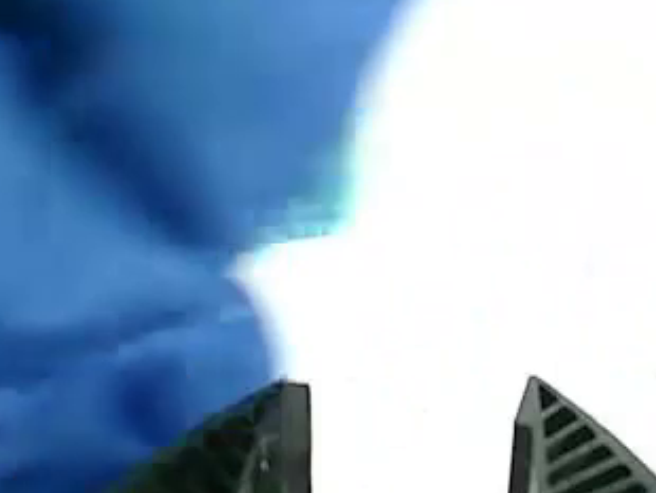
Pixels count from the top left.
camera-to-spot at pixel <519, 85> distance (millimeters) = 150
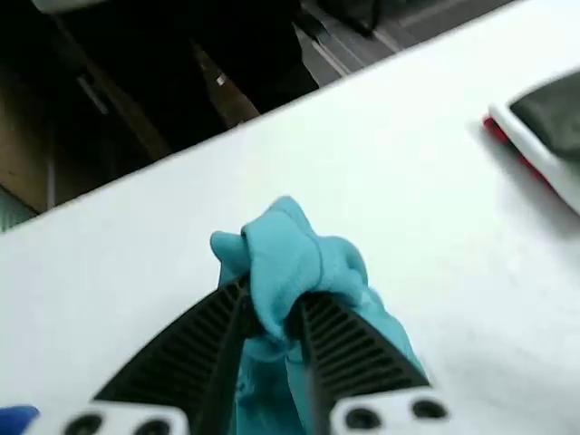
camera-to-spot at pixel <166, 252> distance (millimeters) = 383
